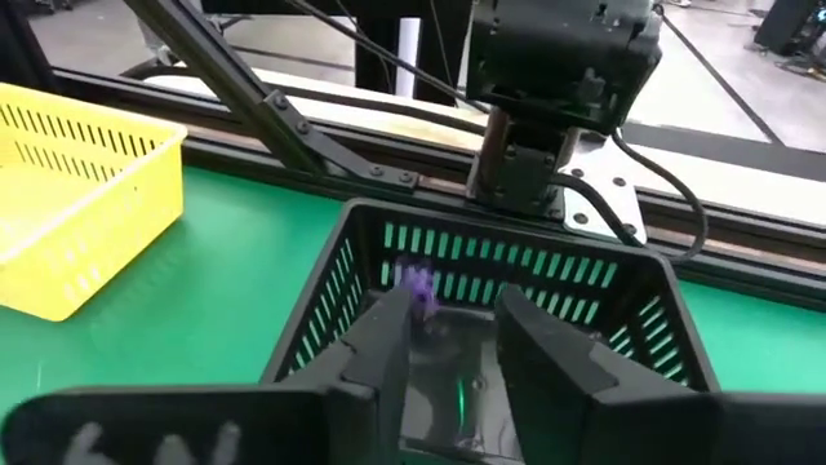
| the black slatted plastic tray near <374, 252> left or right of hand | left |
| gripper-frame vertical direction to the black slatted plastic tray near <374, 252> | down |
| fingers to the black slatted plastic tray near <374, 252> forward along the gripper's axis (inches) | 4.2 |
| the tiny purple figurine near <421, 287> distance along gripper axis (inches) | 4.0 |
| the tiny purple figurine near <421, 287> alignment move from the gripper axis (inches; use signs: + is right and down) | (-0.3, 1.9) |
